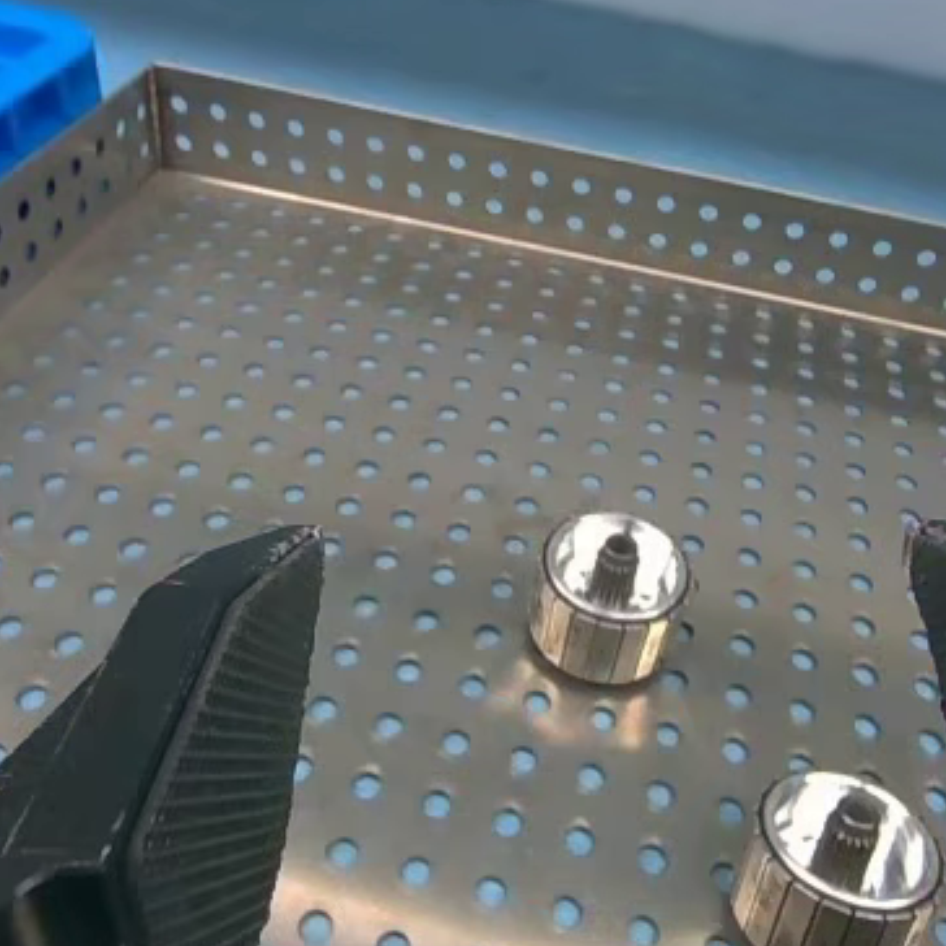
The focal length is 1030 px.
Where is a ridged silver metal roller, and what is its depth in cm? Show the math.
Pixel: (838, 882)
Opposite edges: (744, 855), (932, 914)
Span in the image = √((932 - 744)² + (914 - 855)²) = 197 px
Physical span ≈ 3.5 cm
Depth = focal length × physical span / span in the image = 1030 × 3.5 / 197 = 18.3 cm
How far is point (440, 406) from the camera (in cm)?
32.4
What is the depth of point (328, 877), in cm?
20.9
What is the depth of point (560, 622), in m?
0.245
